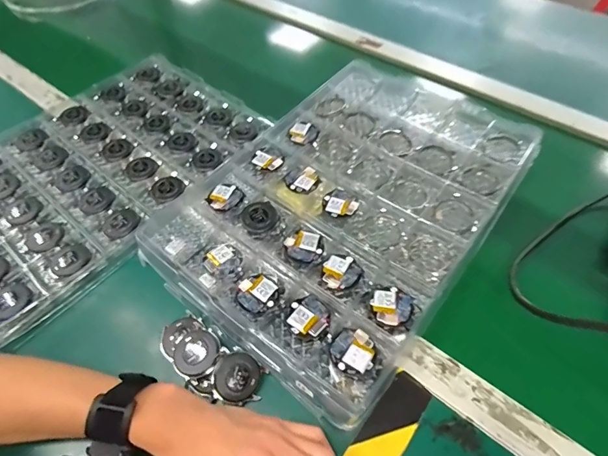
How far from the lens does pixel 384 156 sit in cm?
49.8

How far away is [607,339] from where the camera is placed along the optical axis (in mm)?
489

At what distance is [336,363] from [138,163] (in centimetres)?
37.9

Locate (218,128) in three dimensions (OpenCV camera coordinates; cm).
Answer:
(-12.6, -14.6, 56.1)

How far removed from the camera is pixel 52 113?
59.8 centimetres

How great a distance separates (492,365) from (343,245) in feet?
1.077

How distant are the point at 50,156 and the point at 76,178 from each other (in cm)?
7.2

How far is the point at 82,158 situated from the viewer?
538mm

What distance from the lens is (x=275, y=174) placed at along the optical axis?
490mm

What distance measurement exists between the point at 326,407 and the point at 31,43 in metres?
1.140

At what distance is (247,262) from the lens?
1.364ft

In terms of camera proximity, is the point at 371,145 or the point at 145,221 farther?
the point at 371,145

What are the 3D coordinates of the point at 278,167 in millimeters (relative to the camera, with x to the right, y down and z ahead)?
(-32, -78, 494)

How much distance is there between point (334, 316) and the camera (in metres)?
0.372

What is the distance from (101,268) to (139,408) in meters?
0.192

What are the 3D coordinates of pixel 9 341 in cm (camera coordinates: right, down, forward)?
(-30.1, 11.6, 38.9)

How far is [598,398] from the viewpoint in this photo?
1.579ft

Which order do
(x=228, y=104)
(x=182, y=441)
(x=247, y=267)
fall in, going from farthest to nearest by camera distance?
(x=228, y=104)
(x=247, y=267)
(x=182, y=441)

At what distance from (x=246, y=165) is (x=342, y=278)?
0.207 meters

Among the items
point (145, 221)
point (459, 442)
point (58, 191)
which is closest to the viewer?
point (459, 442)

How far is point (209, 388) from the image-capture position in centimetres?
35.5

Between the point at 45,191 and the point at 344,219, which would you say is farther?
the point at 45,191

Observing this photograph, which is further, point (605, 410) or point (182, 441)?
point (605, 410)
